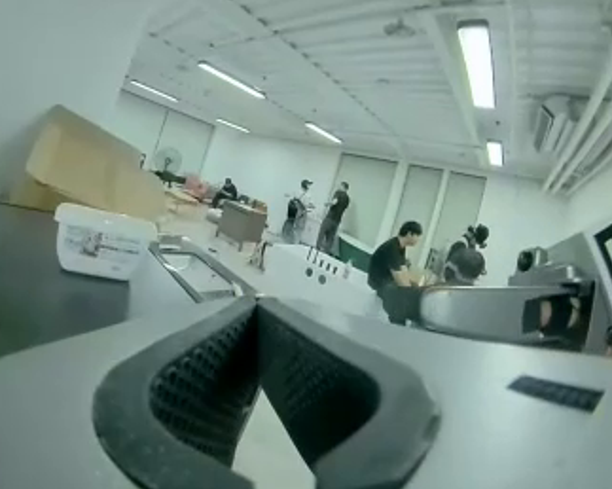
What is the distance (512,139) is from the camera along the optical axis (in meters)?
3.366

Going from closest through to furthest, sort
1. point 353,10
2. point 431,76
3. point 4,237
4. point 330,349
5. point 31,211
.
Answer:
point 330,349, point 4,237, point 31,211, point 353,10, point 431,76

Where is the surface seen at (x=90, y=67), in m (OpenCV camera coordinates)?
(-1.154, -0.899, 1.046)

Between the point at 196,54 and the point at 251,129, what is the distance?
7.724 ft

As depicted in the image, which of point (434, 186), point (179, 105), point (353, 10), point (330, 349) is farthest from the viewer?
point (434, 186)

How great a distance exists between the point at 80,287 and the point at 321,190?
5.014m

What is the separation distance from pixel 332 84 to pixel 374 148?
195.9 cm

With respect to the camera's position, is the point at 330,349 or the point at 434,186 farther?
the point at 434,186

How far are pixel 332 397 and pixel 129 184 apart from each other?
1120mm

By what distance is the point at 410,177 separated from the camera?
5363mm

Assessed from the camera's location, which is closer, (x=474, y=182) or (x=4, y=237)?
(x=4, y=237)

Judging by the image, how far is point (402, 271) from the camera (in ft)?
9.716

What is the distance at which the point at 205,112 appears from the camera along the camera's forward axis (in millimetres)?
4997

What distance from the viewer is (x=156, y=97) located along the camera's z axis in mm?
4369

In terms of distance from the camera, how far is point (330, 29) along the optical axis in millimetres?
2177

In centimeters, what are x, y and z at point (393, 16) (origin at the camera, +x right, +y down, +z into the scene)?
(78.2, -173.0, 178.6)

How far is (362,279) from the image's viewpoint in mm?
3269

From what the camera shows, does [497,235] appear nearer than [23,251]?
No

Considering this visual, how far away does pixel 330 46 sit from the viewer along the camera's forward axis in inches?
98.70

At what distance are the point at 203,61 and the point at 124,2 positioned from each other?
2167 millimetres

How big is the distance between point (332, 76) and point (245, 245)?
305.6 centimetres

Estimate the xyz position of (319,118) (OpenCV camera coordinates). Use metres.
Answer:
(0.310, -2.347, 5.065)

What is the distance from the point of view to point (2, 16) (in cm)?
54.6
